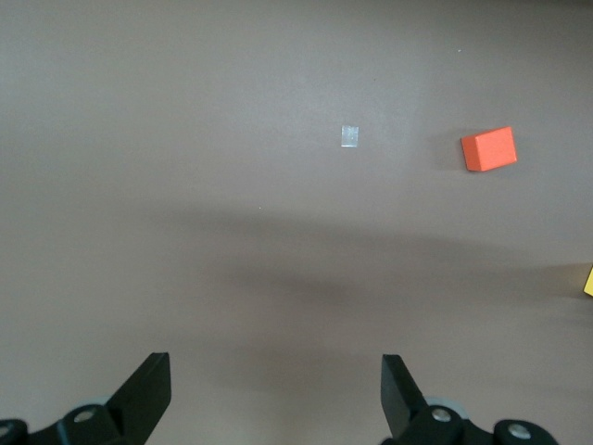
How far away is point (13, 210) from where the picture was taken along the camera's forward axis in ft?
1.830

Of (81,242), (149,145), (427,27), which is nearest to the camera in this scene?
(427,27)

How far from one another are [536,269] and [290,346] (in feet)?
1.338

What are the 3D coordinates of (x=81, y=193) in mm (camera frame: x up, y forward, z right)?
(51, 548, -336)

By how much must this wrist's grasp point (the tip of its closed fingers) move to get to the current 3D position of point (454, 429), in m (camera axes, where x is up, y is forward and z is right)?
(0.006, -0.066, 0.053)

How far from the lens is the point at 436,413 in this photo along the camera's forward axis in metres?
0.105

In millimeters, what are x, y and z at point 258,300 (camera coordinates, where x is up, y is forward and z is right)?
(-119, 578, -65)

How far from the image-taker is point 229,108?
514 millimetres

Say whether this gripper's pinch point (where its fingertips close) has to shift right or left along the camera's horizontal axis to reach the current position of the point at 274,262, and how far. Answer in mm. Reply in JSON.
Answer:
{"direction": "left", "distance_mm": 28}

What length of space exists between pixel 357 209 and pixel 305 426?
1.289 ft

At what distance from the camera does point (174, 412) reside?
0.623 meters

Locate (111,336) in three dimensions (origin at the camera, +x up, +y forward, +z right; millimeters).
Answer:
(-185, 598, -315)

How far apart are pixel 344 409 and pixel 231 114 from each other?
515 mm

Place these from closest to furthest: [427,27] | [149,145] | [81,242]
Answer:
[427,27], [149,145], [81,242]

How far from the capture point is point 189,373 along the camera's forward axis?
60.6cm

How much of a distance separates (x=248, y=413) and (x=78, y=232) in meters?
0.415

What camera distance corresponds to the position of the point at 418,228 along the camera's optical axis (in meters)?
0.545

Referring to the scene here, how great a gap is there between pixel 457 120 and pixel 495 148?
68 mm

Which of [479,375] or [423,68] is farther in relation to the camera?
[479,375]

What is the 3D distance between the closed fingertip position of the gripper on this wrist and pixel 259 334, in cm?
44.4

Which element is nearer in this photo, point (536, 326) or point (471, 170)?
point (471, 170)

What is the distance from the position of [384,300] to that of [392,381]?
0.458 metres

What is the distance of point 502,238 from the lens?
54.7 cm

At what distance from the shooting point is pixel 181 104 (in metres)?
0.515

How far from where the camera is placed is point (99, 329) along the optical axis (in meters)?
0.595

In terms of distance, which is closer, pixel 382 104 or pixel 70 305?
pixel 382 104

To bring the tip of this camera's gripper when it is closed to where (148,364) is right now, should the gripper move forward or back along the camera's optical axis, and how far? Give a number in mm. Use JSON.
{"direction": "back", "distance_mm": 26}
